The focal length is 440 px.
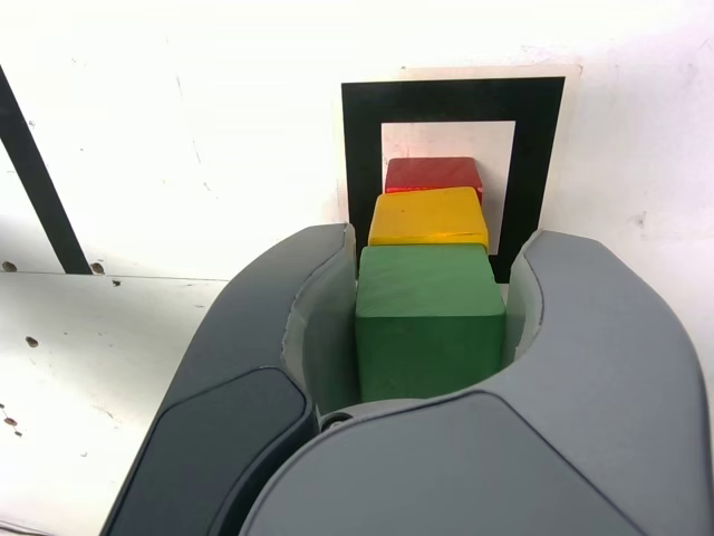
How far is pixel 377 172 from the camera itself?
21.8 centimetres

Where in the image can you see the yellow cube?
[430,216]

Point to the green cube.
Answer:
(430,323)

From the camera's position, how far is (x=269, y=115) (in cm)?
21.0

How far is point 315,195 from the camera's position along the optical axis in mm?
229

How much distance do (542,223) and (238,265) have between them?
0.170 meters

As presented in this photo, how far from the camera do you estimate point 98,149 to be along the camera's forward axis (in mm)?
232

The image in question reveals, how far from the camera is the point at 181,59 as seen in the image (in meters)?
0.202

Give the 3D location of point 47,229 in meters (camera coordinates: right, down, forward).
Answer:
(-0.187, -0.024, 0.264)

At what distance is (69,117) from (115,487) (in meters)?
0.355

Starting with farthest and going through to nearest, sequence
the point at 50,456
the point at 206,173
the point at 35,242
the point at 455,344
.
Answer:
the point at 50,456, the point at 35,242, the point at 206,173, the point at 455,344

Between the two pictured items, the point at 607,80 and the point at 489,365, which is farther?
the point at 607,80

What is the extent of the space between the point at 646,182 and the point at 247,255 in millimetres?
209

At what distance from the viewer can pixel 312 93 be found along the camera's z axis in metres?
0.202

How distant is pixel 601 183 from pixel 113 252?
275 millimetres

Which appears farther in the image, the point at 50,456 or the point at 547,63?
the point at 50,456

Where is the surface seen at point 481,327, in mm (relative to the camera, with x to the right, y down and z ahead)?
(32, 15, 110)

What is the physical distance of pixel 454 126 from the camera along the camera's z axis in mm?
201

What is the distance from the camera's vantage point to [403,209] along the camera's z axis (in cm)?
16.2
